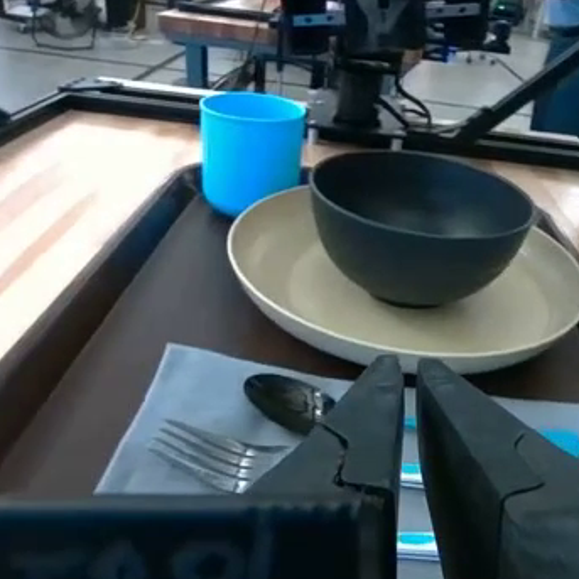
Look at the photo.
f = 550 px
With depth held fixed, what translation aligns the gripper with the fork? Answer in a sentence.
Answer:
Correction is 8.6 cm left and 9.9 cm down.
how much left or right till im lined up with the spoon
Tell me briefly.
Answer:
Should be 5.2 cm left.
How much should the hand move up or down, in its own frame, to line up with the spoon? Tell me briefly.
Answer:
About 8.7 cm down.
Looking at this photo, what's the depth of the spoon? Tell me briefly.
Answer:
27.2 cm from the camera.
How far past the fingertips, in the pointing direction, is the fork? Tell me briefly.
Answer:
The fork: 11.6 cm.
